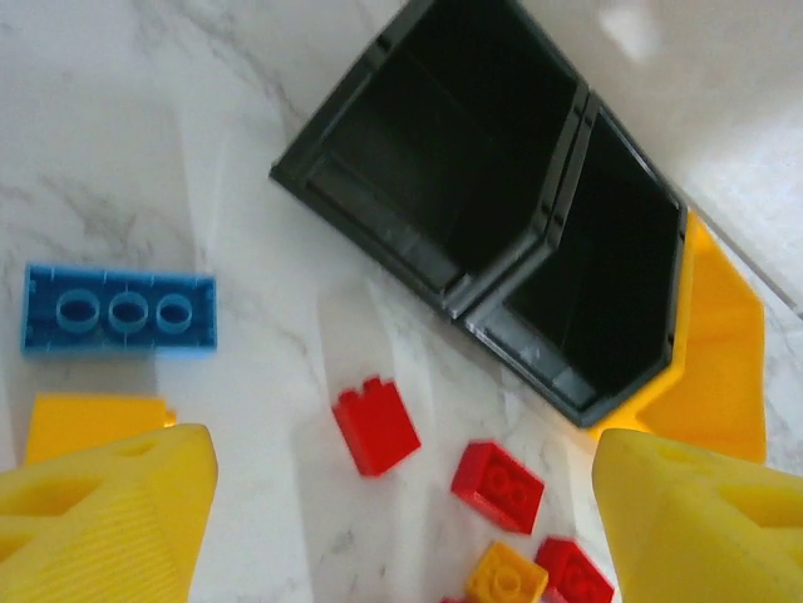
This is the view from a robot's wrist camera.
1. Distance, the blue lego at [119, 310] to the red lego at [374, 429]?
Looks like 12.2 cm.
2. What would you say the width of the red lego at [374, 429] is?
Looks like 3.4 cm.
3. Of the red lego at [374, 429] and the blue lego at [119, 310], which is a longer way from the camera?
I'd go with the red lego.
